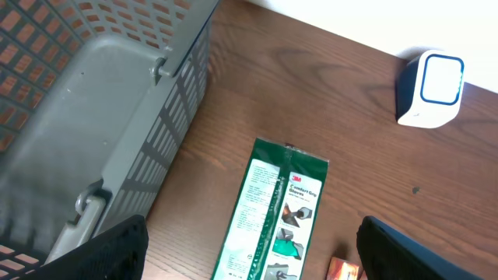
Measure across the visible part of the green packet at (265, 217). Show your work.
Actual size ~ 13.6 cm
Edge pixels: (234, 207), (312, 232)
Size in the image = sqrt((312 - 234)**2 + (232 - 207)**2) = 82 px
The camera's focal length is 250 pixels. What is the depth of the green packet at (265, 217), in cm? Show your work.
Distance from the camera = focal length * actual size / size in the image = 250 * 13.6 / 82 = 41.5 cm
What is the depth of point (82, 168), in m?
0.400
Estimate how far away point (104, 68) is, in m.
0.445
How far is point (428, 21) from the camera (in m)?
0.439
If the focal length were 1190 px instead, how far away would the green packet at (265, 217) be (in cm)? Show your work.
Distance from the camera = focal length * actual size / size in the image = 1190 * 13.6 / 82 = 197.4 cm
